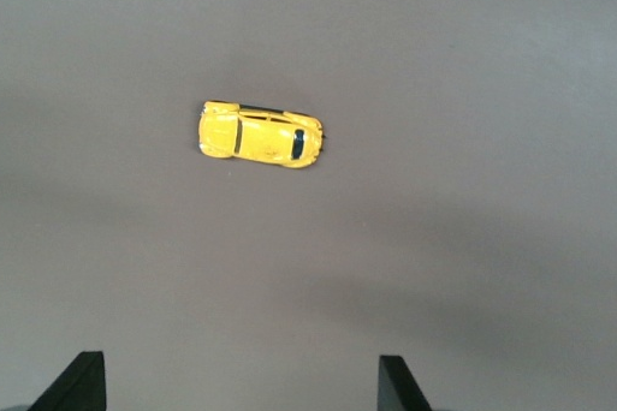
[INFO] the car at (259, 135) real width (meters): 0.045
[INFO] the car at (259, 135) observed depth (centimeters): 38.4
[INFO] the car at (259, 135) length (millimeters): 106
